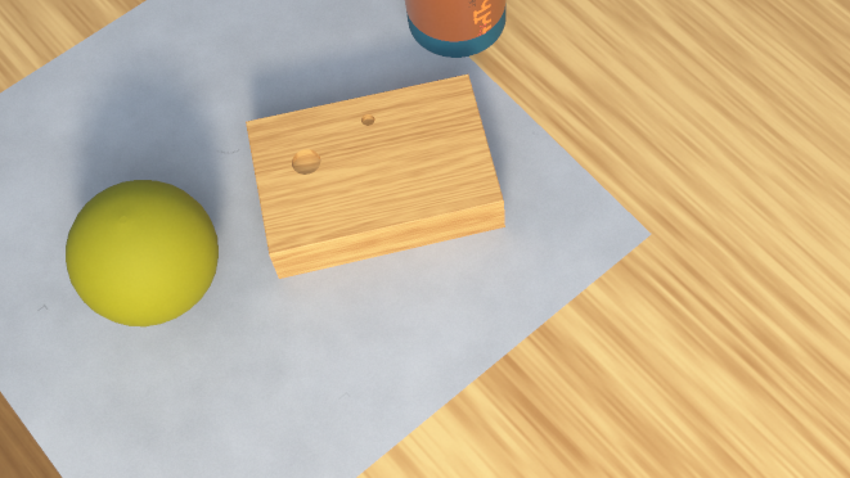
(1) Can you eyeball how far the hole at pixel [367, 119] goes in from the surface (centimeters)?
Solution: 0.4
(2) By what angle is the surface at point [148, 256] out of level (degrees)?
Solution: 35
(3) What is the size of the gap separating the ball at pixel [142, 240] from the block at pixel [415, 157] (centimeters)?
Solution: 2.1
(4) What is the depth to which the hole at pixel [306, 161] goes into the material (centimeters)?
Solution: 0.5
